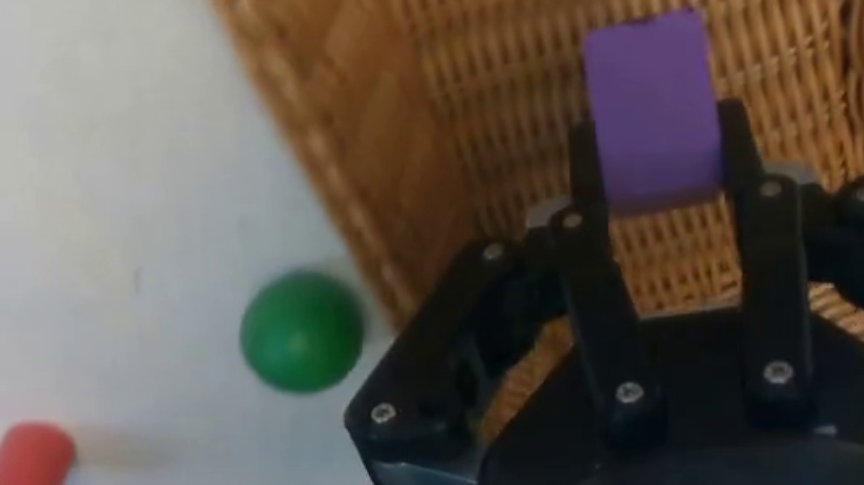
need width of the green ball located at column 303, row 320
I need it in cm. about 4.3 cm
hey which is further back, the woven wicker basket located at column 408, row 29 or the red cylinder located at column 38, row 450 the red cylinder
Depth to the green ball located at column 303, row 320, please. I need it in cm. about 34.8 cm
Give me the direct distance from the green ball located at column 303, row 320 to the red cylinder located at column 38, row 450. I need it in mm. about 150 mm
